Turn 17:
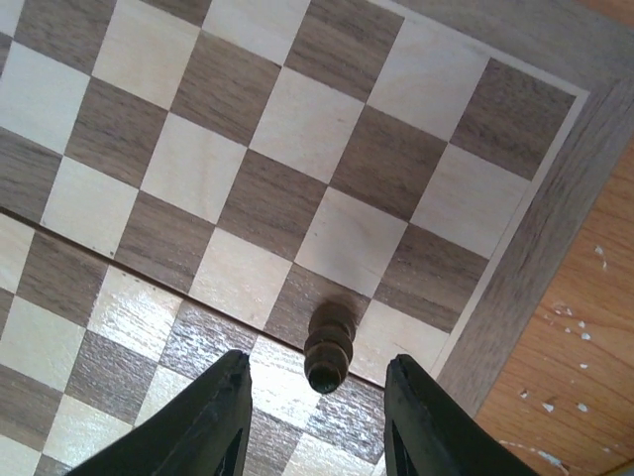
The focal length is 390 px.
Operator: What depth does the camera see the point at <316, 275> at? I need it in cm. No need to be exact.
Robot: 14
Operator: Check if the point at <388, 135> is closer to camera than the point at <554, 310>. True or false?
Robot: True
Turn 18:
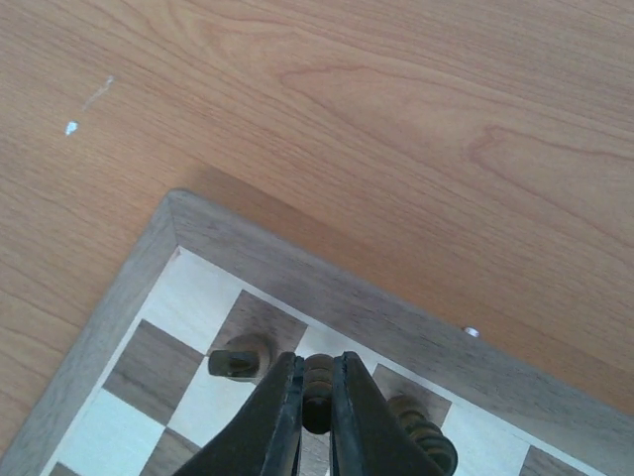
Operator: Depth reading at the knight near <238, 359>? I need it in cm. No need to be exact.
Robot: 12
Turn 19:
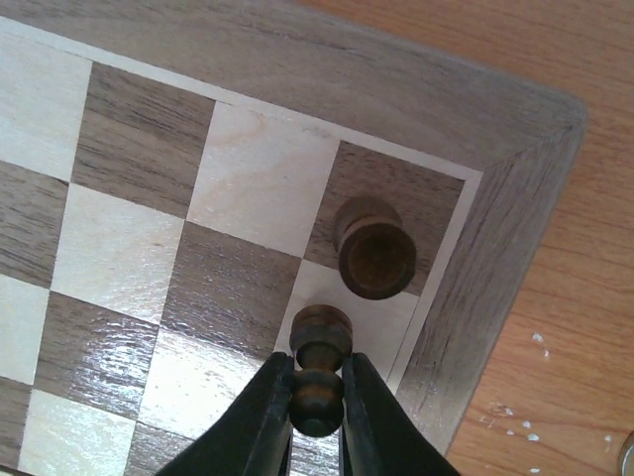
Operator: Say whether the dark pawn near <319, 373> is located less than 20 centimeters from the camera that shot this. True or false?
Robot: True
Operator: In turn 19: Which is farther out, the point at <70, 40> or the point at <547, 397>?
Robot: point at <547, 397>
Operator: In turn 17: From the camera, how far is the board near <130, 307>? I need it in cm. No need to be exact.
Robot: 15
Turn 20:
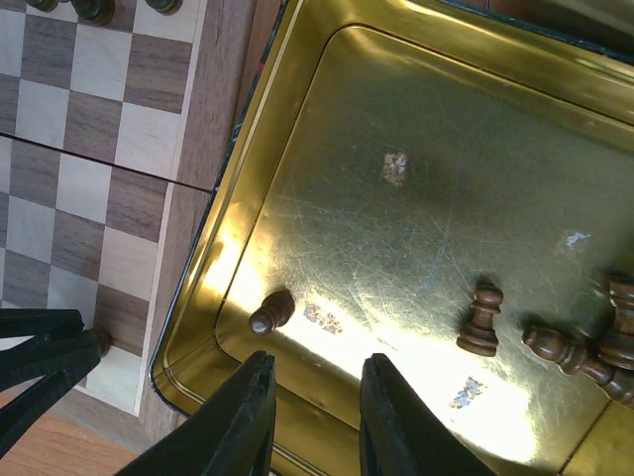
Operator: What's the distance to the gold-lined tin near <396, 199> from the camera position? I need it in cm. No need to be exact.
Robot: 17
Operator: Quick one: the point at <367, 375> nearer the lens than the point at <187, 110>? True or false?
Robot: True
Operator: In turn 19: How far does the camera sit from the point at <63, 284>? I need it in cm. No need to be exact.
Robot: 10
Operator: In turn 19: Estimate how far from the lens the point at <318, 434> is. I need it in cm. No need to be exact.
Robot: 8
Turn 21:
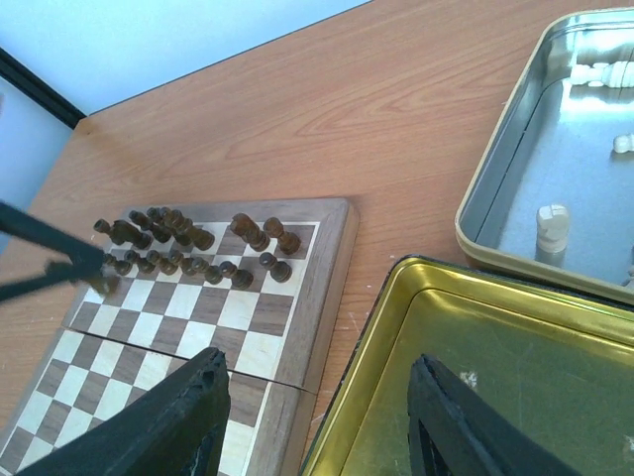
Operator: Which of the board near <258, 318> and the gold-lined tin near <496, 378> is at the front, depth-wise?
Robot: gold-lined tin
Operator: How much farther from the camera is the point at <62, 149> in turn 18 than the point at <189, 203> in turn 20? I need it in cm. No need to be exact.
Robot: 3
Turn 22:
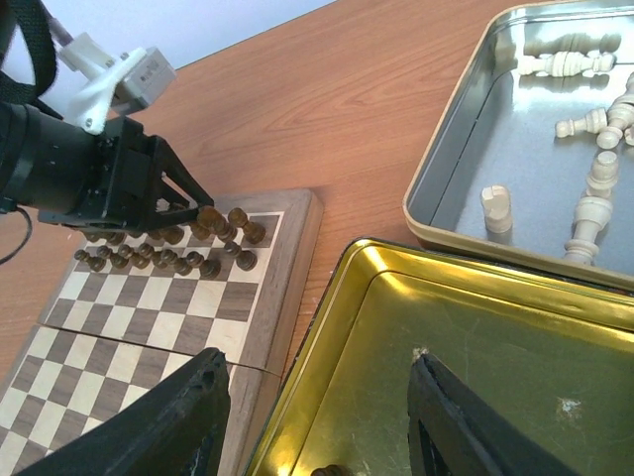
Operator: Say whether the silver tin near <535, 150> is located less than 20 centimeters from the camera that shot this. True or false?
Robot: False
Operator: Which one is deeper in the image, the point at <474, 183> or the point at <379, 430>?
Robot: point at <474, 183>
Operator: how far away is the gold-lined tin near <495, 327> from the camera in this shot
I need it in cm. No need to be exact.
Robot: 22
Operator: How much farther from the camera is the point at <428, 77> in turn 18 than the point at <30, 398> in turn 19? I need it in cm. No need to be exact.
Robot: 9
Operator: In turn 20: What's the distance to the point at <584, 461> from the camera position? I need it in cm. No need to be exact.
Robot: 16
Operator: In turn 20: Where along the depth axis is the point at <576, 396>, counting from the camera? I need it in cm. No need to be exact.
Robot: 16
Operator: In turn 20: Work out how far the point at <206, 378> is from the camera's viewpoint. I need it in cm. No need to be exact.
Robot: 18
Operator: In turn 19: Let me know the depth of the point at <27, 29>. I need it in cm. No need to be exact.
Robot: 9
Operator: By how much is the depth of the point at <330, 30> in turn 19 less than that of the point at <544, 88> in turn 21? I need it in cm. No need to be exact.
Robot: 20
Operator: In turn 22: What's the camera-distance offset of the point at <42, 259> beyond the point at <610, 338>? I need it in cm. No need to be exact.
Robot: 31
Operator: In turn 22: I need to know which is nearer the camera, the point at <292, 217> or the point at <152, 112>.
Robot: point at <292, 217>
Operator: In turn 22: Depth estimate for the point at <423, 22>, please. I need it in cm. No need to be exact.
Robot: 39
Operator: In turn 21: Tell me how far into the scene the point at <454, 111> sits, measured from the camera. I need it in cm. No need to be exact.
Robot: 33
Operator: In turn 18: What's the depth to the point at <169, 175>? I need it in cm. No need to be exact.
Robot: 20
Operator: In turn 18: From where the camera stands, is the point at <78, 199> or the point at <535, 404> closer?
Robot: point at <535, 404>
